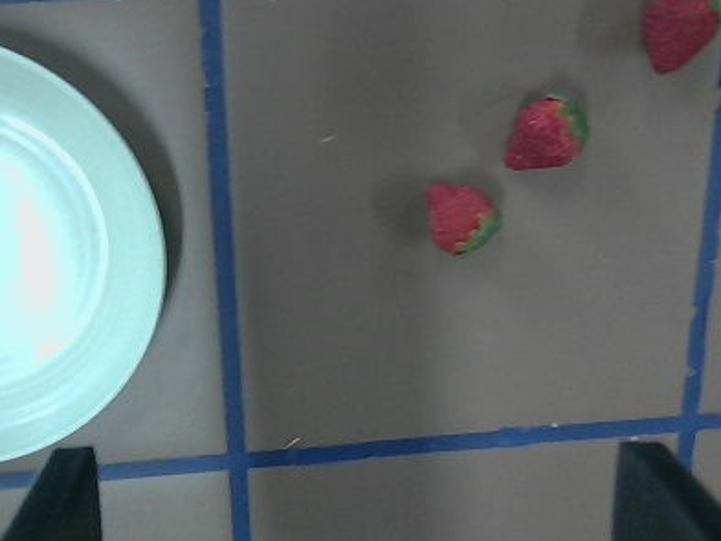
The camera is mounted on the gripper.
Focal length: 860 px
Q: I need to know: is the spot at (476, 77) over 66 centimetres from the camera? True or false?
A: false
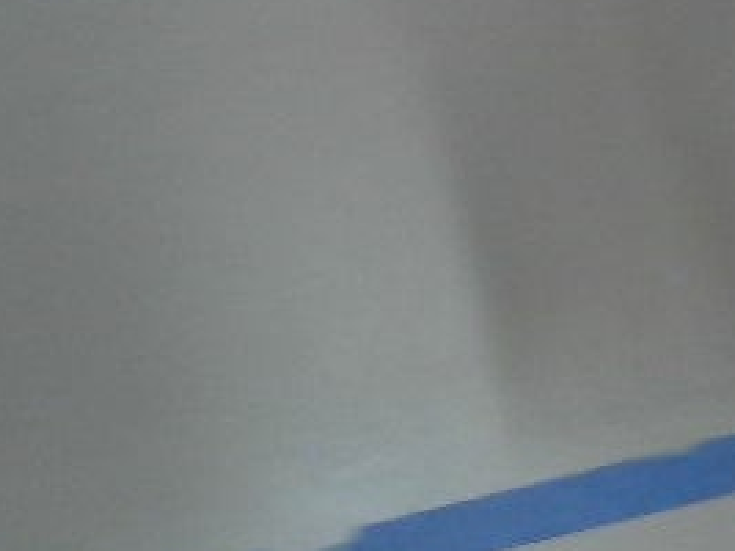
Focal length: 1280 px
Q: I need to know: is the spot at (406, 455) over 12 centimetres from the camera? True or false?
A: true
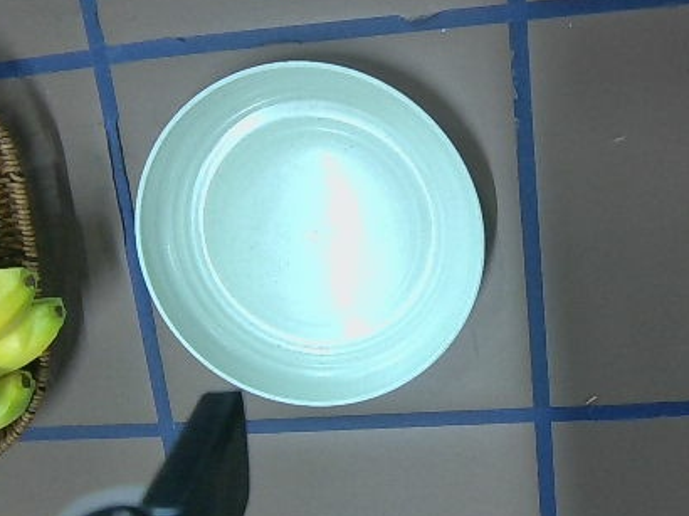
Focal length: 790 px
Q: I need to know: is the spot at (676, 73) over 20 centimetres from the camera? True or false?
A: true
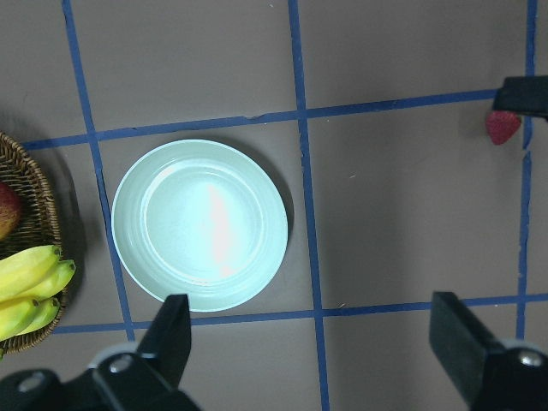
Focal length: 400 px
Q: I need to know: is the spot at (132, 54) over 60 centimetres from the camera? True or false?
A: false
